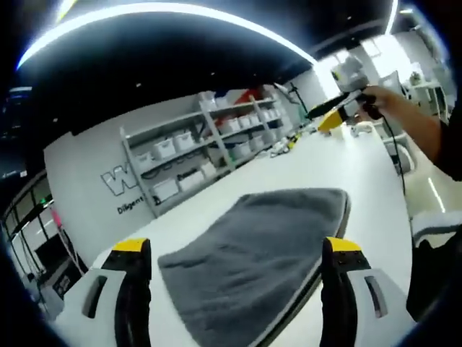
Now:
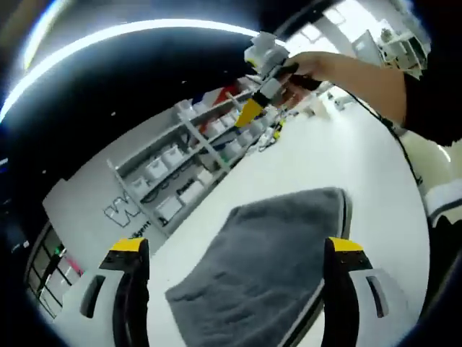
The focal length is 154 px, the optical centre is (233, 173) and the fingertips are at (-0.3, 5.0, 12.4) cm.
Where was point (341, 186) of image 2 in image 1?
[345, 189]
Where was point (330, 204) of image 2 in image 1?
[335, 199]
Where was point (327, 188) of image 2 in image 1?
[333, 188]
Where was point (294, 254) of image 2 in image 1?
[301, 232]
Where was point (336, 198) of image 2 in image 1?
[340, 196]
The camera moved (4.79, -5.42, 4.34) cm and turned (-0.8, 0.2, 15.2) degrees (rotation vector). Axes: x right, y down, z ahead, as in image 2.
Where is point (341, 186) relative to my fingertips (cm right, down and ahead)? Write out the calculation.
Same point in image 1: (345, 189)
Lens distortion: too large to triangulate
Depth by eye ≈ 23.0 cm
Right of the camera ≈ 19.9 cm
Down from the camera ≈ 2.5 cm
From the fingertips = (right, down, depth) - fingertips = (19.9, 2.5, 23.0) - (-0.3, 5.0, 12.4) = (20.2, -2.5, 10.6) cm
Is that point where the fingertips would close? no
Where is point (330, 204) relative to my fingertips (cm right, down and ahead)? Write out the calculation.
Same point in image 1: (335, 199)
Lens distortion: too large to triangulate
Depth by eye ≈ 19.5 cm
Right of the camera ≈ 14.8 cm
Down from the camera ≈ 4.7 cm
From the fingertips = (right, down, depth) - fingertips = (14.8, 4.7, 19.5) - (-0.3, 5.0, 12.4) = (15.1, -0.3, 7.1) cm
Is that point where the fingertips would close? no
